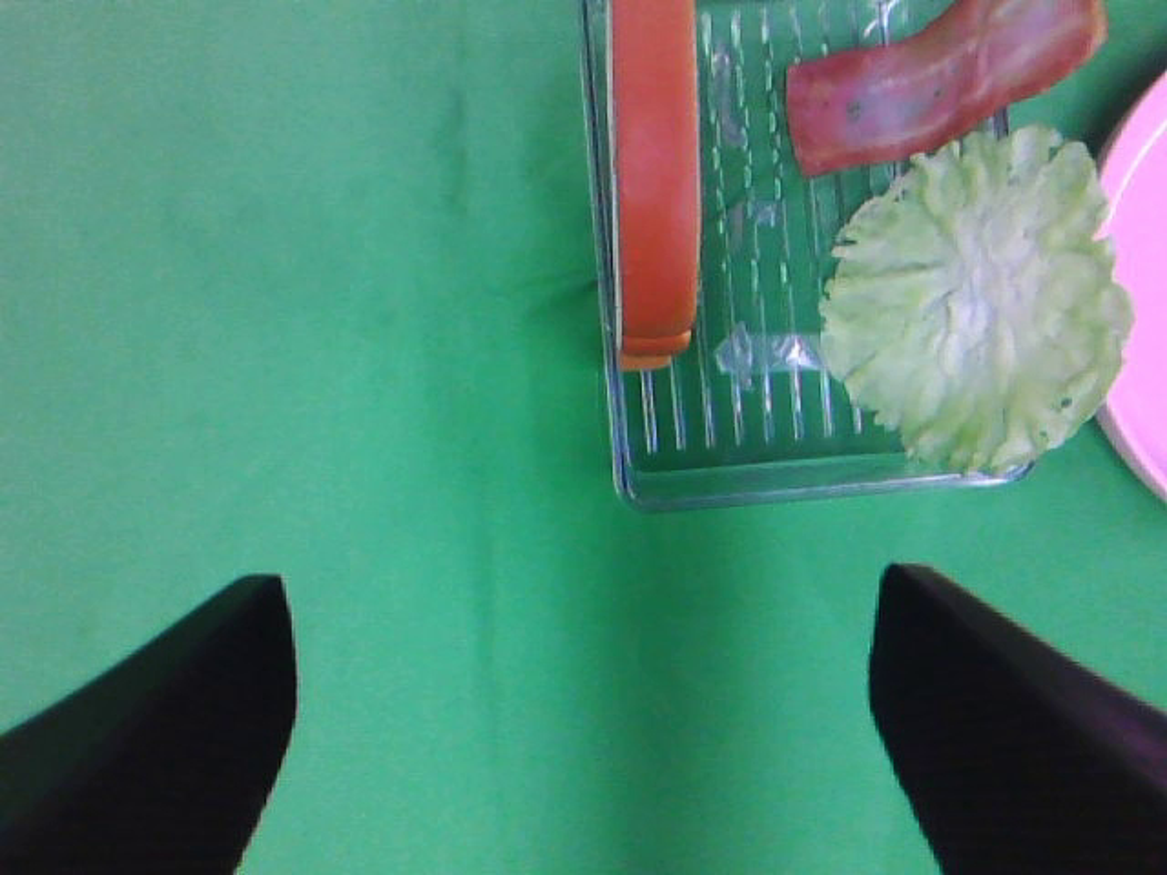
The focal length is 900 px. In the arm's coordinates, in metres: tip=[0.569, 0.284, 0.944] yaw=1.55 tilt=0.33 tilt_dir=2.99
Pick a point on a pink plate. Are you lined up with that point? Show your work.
Pink plate: pixel (1133, 414)
Spot straight below the gripper: (541, 463)
Offset right in the picture ≈ 0.207 m
Offset up in the picture ≈ 0.023 m
Picture right, in the arm's axes = (cos(yaw), sin(yaw)) = (cos(1.55), sin(1.55)) = (0.021, 1.000)
Picture up, in the arm's axes = (-sin(yaw), cos(yaw)) = (-1.000, 0.021)
Move = offset right × picture right + offset up × picture up = 0.207 × (0.021, 1.000) + 0.023 × (-1.000, 0.021) = (-0.019, 0.207) m
Goal = tip + move = (0.569, 0.284) + (-0.019, 0.207) = (0.550, 0.491) m
Length of the move = √((-0.019)² + 0.207²) = 0.208 m
Lined up (within 0.02 m)? 0.208 ≥ 0.02, so no
